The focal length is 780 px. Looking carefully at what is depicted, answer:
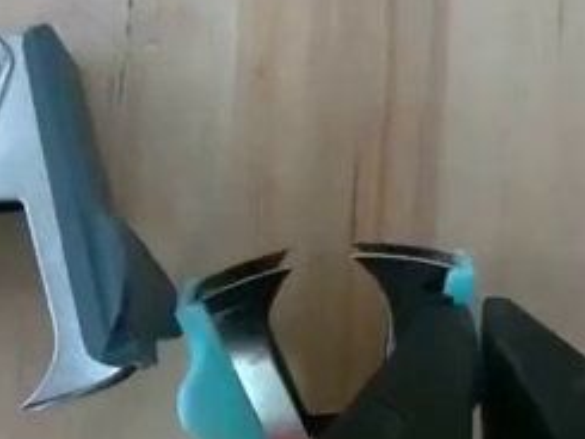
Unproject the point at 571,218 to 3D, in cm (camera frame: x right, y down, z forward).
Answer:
(5.7, 0.0, 15.2)

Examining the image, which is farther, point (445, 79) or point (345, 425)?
point (445, 79)

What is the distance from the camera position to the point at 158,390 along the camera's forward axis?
0.153 meters

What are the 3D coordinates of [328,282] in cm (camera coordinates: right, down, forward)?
(0.7, 1.2, 15.2)

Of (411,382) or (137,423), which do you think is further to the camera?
(137,423)

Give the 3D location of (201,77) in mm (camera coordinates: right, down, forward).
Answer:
(-17, -27, 151)

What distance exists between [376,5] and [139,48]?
0.151 ft

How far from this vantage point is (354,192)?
0.498 ft

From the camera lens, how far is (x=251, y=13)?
0.493ft

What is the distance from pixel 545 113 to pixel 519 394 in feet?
0.296

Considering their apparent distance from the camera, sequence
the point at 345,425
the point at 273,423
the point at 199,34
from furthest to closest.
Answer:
1. the point at 199,34
2. the point at 273,423
3. the point at 345,425

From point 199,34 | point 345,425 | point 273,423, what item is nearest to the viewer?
point 345,425

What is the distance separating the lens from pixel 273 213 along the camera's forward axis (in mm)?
152

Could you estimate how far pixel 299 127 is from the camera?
0.151 meters

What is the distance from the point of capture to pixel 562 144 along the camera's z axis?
152 mm

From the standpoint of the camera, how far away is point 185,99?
0.496 ft

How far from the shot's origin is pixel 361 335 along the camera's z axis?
0.152m

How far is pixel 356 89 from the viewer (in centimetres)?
15.1

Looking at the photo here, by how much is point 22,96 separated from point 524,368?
78 millimetres

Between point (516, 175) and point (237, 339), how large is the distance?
0.069m

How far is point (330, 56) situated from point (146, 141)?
39 mm
